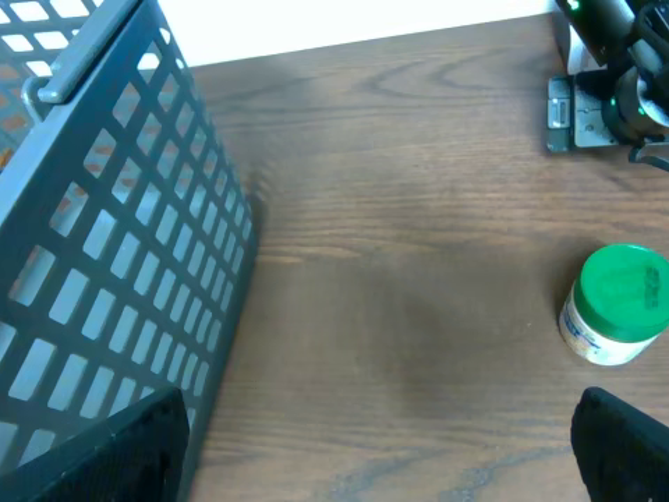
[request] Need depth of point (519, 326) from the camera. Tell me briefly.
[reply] About 37.7 cm.
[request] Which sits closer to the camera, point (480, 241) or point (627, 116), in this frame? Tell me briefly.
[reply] Going with point (627, 116).
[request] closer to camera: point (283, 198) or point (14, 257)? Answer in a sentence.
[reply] Point (14, 257) is nearer the lens.
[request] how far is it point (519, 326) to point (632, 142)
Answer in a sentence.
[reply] My estimate is 18.6 cm.
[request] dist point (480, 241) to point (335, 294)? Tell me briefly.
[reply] approx 14.8 cm
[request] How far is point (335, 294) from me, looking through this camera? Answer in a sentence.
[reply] I'd say 43.6 cm.
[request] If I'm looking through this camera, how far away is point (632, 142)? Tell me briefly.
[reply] Close to 36.4 cm.
